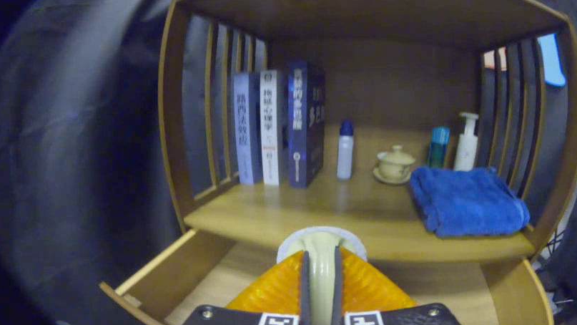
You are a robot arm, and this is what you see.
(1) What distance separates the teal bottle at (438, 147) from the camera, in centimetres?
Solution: 40 centimetres
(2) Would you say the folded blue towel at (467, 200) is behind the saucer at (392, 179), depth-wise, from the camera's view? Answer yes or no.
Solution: No
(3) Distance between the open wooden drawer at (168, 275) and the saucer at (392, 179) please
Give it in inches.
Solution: 18 inches
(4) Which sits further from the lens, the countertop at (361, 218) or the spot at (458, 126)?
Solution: The spot at (458, 126)
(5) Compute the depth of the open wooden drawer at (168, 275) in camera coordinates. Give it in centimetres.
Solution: 27 centimetres
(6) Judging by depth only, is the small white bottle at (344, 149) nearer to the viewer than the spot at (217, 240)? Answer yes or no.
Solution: No
